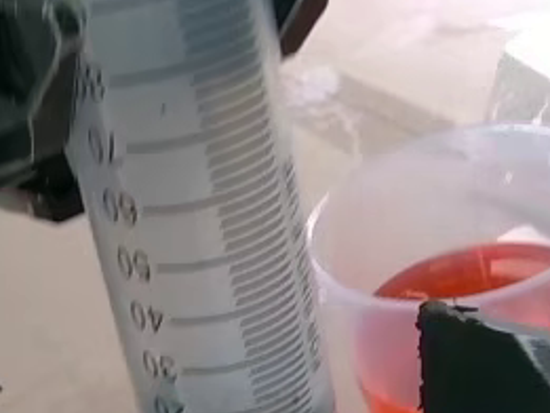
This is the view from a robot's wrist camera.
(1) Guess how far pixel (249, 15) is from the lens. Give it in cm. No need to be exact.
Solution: 15 cm
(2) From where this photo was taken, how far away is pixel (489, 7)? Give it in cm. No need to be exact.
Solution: 61 cm
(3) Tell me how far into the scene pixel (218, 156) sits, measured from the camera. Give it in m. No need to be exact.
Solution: 0.16 m
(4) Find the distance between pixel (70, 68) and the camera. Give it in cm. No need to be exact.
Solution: 15 cm
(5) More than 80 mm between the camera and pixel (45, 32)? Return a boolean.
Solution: True
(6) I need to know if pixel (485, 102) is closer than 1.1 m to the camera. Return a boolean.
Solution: True
